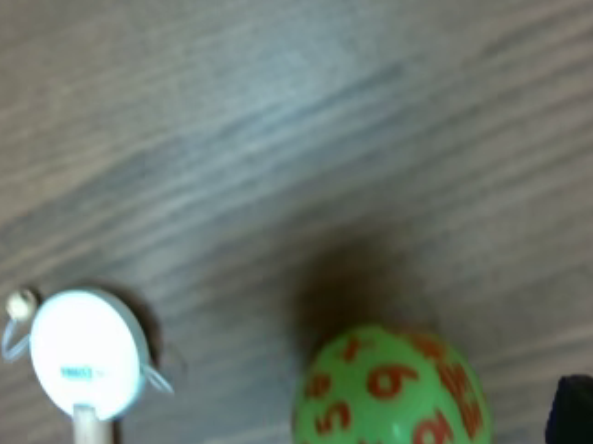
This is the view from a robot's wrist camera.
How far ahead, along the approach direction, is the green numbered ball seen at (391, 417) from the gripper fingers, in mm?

About 57 mm, forward only.

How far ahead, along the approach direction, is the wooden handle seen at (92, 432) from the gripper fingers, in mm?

About 98 mm, forward only.

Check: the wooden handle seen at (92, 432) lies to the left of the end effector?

Yes

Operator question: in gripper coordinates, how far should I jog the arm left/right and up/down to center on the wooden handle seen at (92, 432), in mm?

It's 64 mm left and 109 mm down in the gripper's frame.

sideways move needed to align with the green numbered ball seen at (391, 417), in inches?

Should be 1.5 in right.

